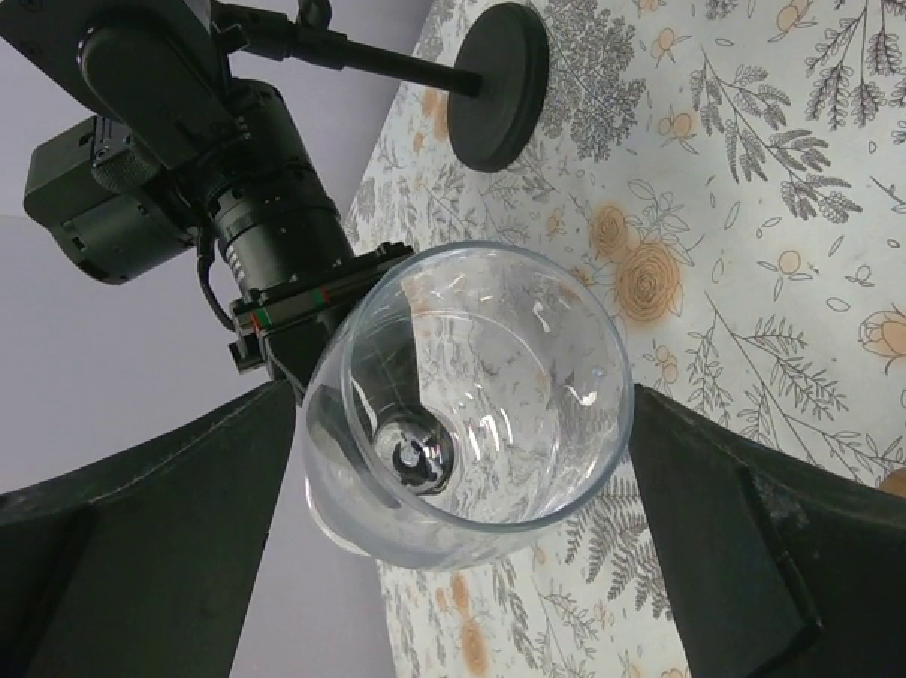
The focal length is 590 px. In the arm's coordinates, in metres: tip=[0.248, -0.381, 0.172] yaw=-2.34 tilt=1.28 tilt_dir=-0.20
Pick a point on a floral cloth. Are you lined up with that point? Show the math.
Floral cloth: at (733, 169)
Spot straight below the gripper: (816, 384)
Gap right in the image: about -0.032 m
Gap up in the image: about 0.092 m
Image right, in the arm's axes = (cos(yaw), sin(yaw)) = (cos(-2.34), sin(-2.34)) = (-0.696, -0.718)
Image up, in the arm's axes = (-sin(yaw), cos(yaw)) = (0.718, -0.696)
Move = gap right * image right + gap up * image up = -0.032 * (-0.696, -0.718) + 0.092 * (0.718, -0.696) = (0.088, -0.041) m
Target = tip + move = (0.248, -0.381) + (0.088, -0.041) = (0.336, -0.422) m
Length of the move = sqrt(0.088^2 + (-0.041)^2) = 0.097 m
Lined up (within 0.02 m)? 0.097 >= 0.02, so no
